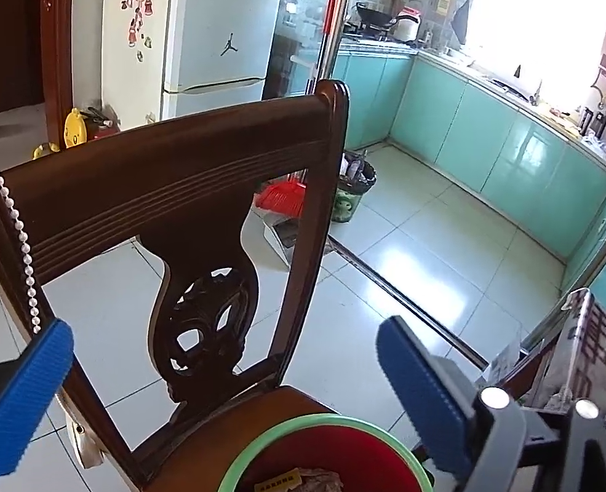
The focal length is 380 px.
[request] Report the depth value at the spot at pixel (523, 381). Reply in plain English.
[reply] The estimated depth of the spot at pixel (523, 381) from the camera is 72.6 cm.
[request] Length of the straight line joining the spot at pixel (113, 438) and the spot at pixel (266, 424)? Reply in plain English.
[reply] From the spot at pixel (113, 438) to the spot at pixel (266, 424) it is 29.8 cm.
[request] How far from the camera would you say the spot at pixel (350, 141) is? Reply in plain English.
[reply] The depth at the spot at pixel (350, 141) is 238.2 cm.
[request] For the log: distance between the spot at pixel (357, 123) and the spot at pixel (223, 367)? Reply in plain English.
[reply] The actual distance between the spot at pixel (357, 123) and the spot at pixel (223, 367) is close to 208.1 cm.
[request] 90 cm — is the spot at pixel (266, 424) closer than that to the camera? Write 1 for yes and 0 for no.
[reply] 1
[request] How far do you reckon the spot at pixel (350, 141) is from the spot at pixel (105, 233)? Reply in plain English.
[reply] The distance separating the spot at pixel (350, 141) and the spot at pixel (105, 233) is roughly 227.3 cm.
